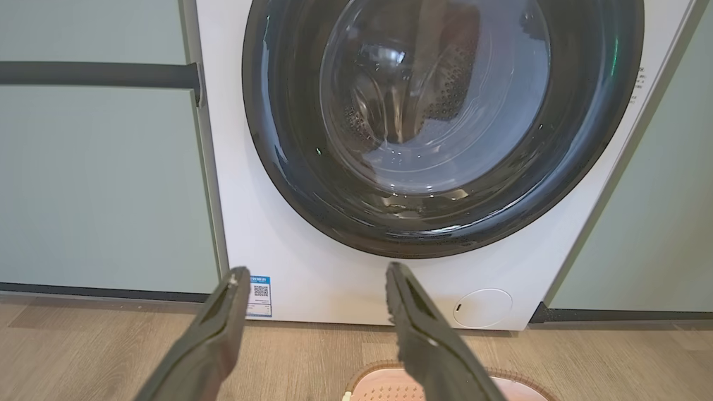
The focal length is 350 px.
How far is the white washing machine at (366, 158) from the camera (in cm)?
52.2
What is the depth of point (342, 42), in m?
0.435
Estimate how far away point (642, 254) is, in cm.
62.4
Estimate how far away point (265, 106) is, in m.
0.440
